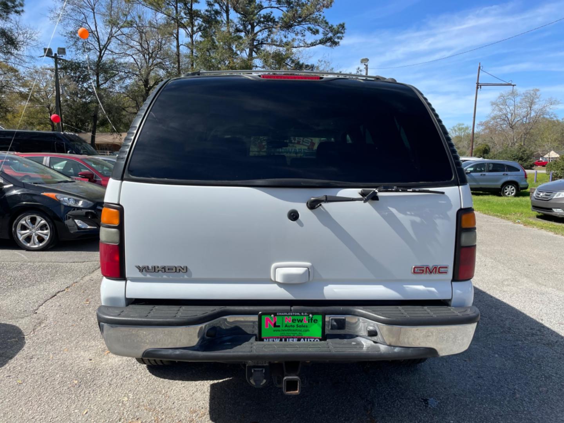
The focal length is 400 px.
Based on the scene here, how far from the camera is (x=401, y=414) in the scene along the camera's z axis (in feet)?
8.45

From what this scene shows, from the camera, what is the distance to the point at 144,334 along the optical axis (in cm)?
204

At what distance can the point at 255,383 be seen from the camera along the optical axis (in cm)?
213

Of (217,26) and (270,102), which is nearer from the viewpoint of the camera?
(270,102)

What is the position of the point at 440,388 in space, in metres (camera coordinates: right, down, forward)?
(1.14, 1.27, 2.87)

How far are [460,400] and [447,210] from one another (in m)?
1.45

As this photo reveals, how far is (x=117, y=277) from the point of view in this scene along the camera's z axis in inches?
85.4

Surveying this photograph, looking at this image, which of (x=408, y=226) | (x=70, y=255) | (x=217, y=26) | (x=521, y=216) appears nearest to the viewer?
(x=408, y=226)

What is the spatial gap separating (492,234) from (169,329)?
8199mm

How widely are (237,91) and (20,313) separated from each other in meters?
3.27

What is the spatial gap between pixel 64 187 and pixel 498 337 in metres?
6.48

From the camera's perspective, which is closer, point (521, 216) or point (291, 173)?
point (291, 173)

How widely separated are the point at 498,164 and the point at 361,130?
1698 centimetres

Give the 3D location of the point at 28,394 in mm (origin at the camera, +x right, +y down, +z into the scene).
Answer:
(-1718, 1240, 2707)

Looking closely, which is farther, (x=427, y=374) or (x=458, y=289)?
(x=427, y=374)

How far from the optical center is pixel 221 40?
20.8m

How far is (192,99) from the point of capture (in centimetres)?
240

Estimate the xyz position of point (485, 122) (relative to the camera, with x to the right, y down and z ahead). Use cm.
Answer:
(3408, -1495, 6706)

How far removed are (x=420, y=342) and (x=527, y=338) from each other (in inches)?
89.5

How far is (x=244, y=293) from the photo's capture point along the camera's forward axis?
86.0 inches

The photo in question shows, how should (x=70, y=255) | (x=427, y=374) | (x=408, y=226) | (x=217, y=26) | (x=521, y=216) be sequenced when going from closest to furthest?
(x=408, y=226)
(x=427, y=374)
(x=70, y=255)
(x=521, y=216)
(x=217, y=26)

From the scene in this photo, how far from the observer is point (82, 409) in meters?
2.57

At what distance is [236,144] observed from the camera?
2.26m
